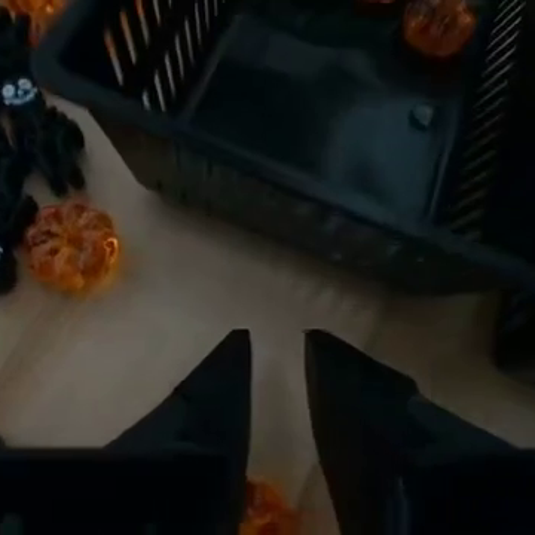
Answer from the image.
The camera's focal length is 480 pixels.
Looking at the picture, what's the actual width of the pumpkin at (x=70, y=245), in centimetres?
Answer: about 2.4 cm
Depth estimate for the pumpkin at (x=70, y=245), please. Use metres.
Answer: about 0.122 m
